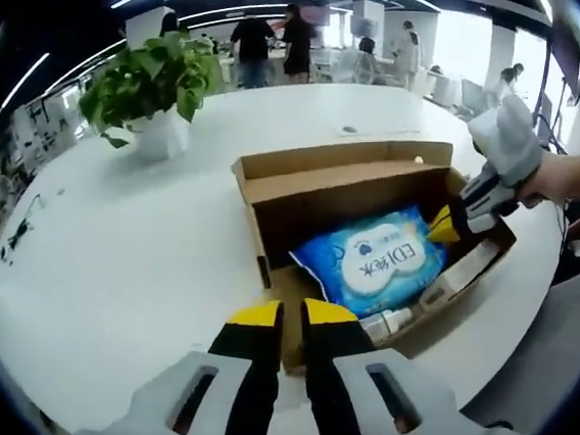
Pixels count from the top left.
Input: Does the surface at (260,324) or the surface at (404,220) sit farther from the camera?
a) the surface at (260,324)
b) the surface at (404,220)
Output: b
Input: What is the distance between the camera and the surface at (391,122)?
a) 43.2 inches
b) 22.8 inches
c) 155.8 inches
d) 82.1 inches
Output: b
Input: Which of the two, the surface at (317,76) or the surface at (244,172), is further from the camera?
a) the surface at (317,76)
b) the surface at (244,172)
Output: a
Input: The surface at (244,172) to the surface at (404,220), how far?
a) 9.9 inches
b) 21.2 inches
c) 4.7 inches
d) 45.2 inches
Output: a
